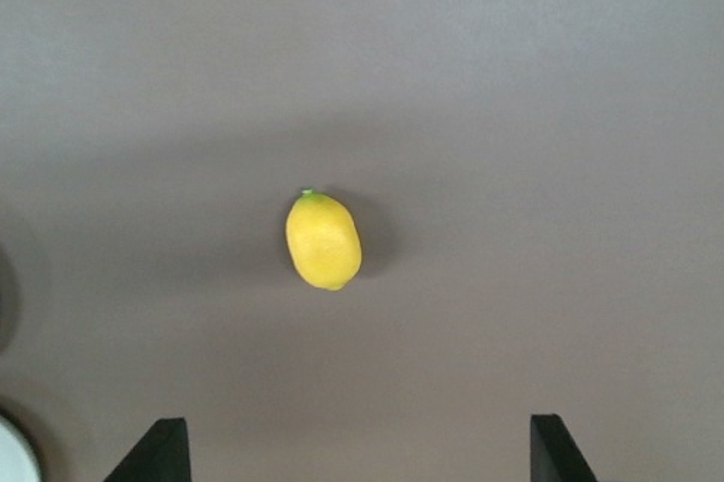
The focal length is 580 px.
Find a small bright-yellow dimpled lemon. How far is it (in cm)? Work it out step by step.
Location: (321, 226)
Opposite edges: (307, 189), (337, 289)
Size in pixels = √((337 − 307)² + (289 − 189)²) = 104 px
Actual size ≈ 9.3 cm
Depth = focal length × actual size / size in pixels = 580 × 9.3 / 104 = 51.9 cm
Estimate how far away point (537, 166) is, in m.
0.525
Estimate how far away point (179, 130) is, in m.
0.527
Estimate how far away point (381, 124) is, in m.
0.521
